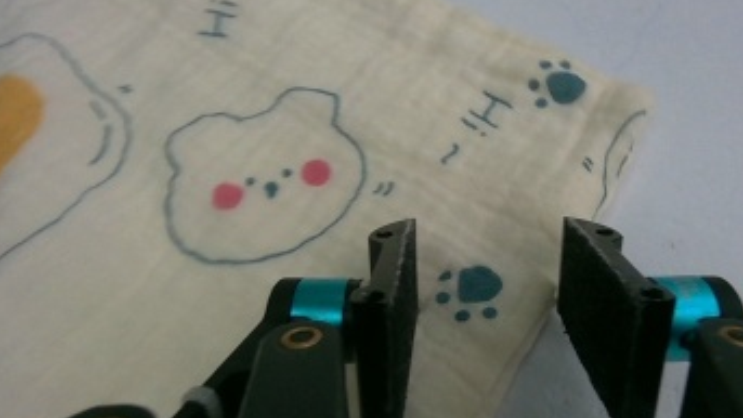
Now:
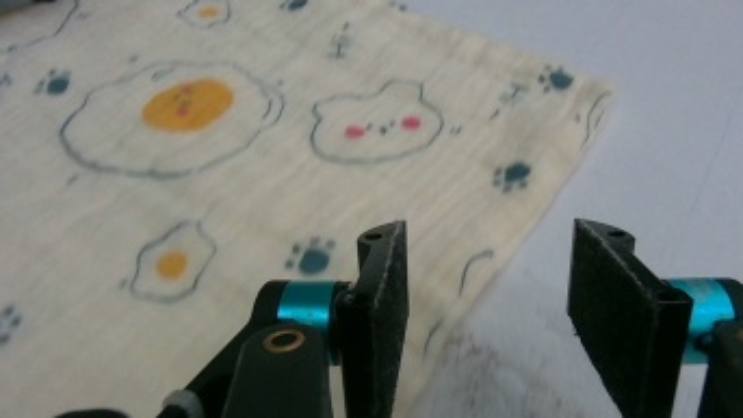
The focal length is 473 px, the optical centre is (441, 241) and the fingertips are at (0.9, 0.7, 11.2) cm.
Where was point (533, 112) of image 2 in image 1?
[516, 151]
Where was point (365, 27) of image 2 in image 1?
out of view
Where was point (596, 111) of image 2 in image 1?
[620, 147]
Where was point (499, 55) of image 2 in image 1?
[469, 35]
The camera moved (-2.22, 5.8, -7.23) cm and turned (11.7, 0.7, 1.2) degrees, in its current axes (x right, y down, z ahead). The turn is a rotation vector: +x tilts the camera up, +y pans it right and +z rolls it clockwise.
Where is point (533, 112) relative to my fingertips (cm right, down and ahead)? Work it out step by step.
In image 1: (516, 151)
Lens distortion: small
Corrected for the turn = (516, 151) rotated by (-11.7, -0.7, -1.2) degrees = (508, 247)
Parallax in y = 247 − 112 = 135 px
Pixels from centre = 247 − 241 = 6 px
Depth = (focal length × move down − pixels from centre × move ahead) ÷ parallax = (473 × 5.8 − 6 × (-7.23)) ÷ 135 = (2743.4 − (-43.38)) ÷ 135 = 2786.78 ÷ 135 = 20.6 cm
Right of the camera = (x − centre x) × depth ÷ focal length = (533 − 441) × 20.6 ÷ 473 = 4.0 cm
Down from the camera = (y − centre y) × depth ÷ focal length = (112 − 241) × 20.6 ÷ 473 = -5.6 cm
Offset = (right, down, depth) − fingertips = (4.0, -5.6, 20.6) − (0.9, 0.7, 11.2) = (3.1, -6.3, 9.4) cm
If I closed now, would that point be between the fingertips? no
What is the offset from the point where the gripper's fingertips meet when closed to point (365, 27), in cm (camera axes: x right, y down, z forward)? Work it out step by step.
In image 1: out of view, so can't triangulate
Depth ≈ 24.3 cm
Right of the camera = (x − centre x) × depth ÷ focal length = (365 − 441) × 24.3 ÷ 473 = -3.9 cm
Down from the camera = (y − centre y) × depth ÷ focal length = (27 − 241) × 24.3 ÷ 473 = -11.0 cm
Offset = (right, down, depth) − fingertips = (-3.9, -11.0, 24.3) − (0.9, 0.7, 11.2) = (-4.8, -11.7, 13.1) cm
If I closed now, would that point be between the fingertips? no
